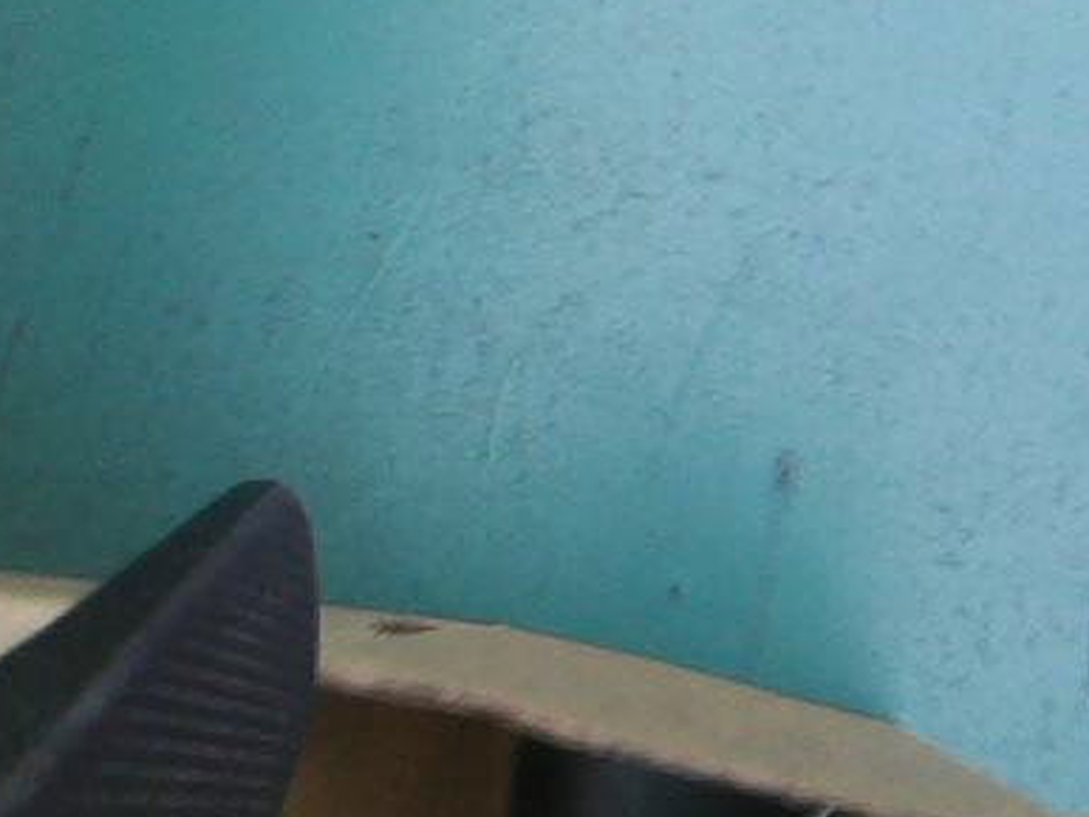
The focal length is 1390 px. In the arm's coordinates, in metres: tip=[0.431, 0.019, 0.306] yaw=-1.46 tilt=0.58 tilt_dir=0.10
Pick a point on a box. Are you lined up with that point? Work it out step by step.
Box: at (473, 753)
Spot straight below the gripper: (681, 548)
Error right in the picture ~ -0.046 m
Error up in the picture ~ -0.046 m
Picture right, in the arm's axes = (cos(yaw), sin(yaw)) = (cos(-1.46), sin(-1.46)) = (0.111, -0.994)
Picture up, in the arm's axes = (-sin(yaw), cos(yaw)) = (0.994, 0.111)
Move = error right * picture right + error up * picture up = -0.046 * (0.111, -0.994) + (-0.046) * (0.994, 0.111) = (-0.051, 0.041) m
New position = tip + move = (0.431, 0.019) + (-0.051, 0.041) = (0.380, 0.060) m
Length of the move = sqrt((-0.051)**2 + 0.041**2) = 0.065 m
Lined up (within 0.02 m)? 0.065 >= 0.02, so no
